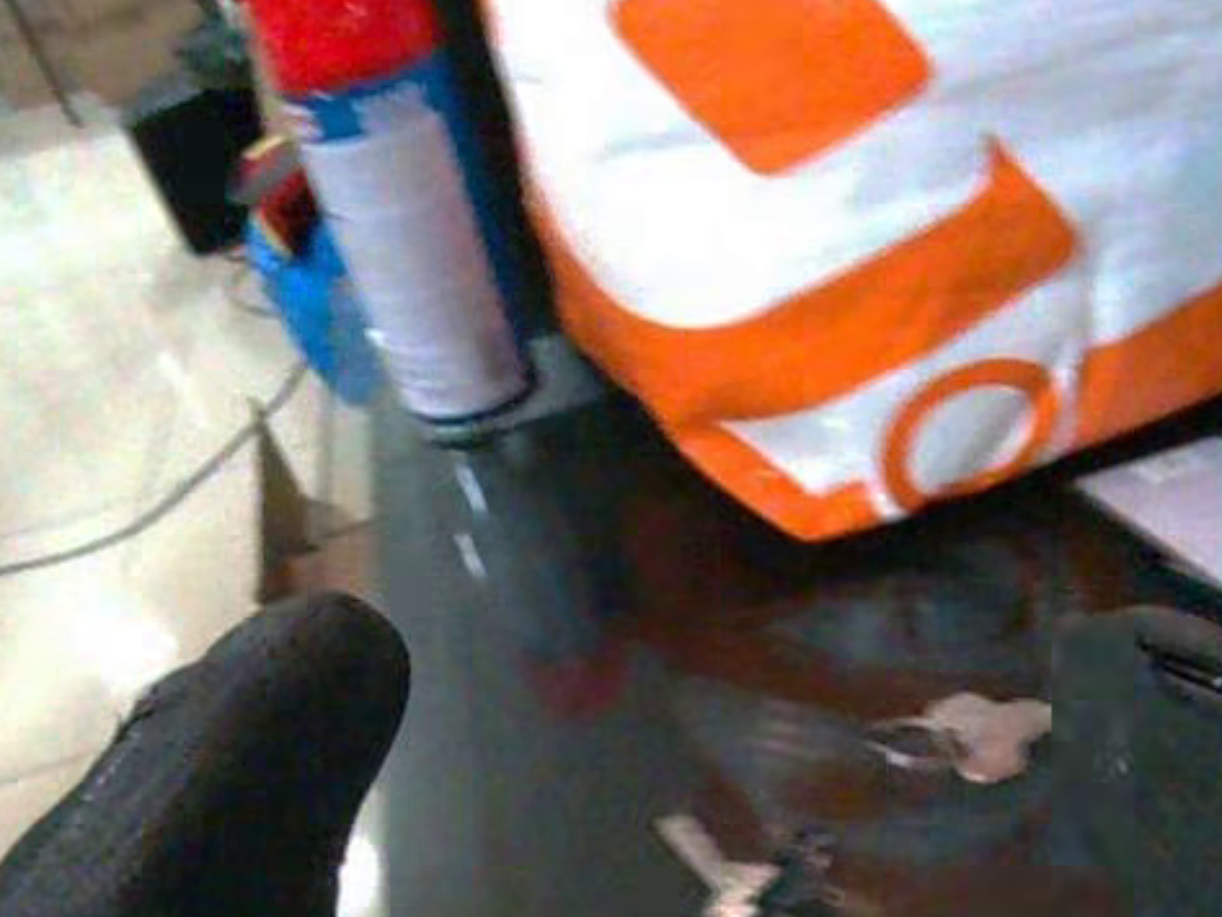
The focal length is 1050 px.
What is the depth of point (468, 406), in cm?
44.1
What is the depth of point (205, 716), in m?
0.073
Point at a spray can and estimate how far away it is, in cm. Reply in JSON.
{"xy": [347, 27], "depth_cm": 34.8}
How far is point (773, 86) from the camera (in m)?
0.264
